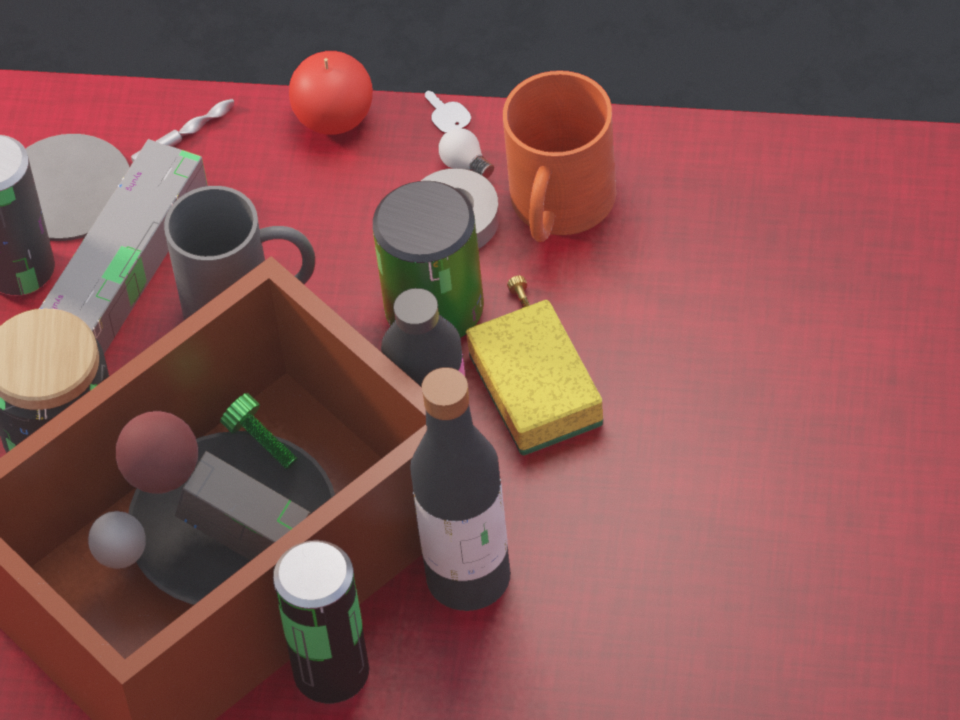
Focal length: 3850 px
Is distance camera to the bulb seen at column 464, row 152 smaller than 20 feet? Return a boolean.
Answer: true
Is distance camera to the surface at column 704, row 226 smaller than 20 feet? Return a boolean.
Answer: true
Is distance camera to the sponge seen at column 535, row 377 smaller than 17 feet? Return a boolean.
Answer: true
